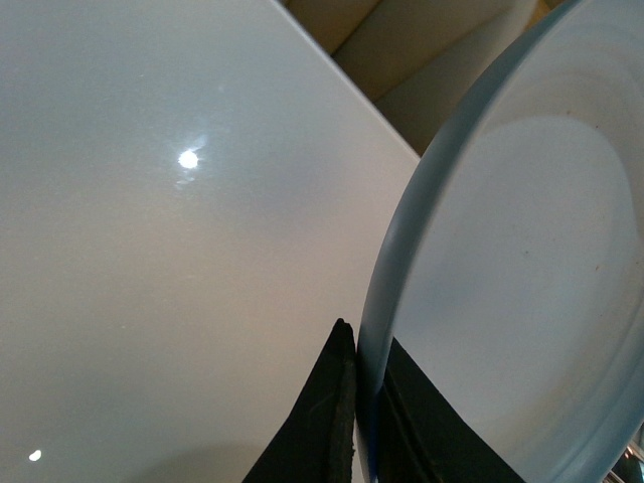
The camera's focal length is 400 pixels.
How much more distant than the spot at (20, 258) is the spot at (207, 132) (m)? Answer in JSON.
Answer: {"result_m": 0.116}
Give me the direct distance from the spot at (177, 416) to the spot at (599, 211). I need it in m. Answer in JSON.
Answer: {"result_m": 0.332}
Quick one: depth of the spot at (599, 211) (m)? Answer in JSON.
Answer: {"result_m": 0.159}
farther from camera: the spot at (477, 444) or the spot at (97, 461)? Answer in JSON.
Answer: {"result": "spot at (97, 461)"}
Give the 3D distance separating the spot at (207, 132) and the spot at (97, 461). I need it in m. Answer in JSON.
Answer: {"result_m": 0.325}
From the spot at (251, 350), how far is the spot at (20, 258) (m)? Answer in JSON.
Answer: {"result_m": 0.208}
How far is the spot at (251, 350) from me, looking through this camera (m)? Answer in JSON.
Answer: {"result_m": 0.383}
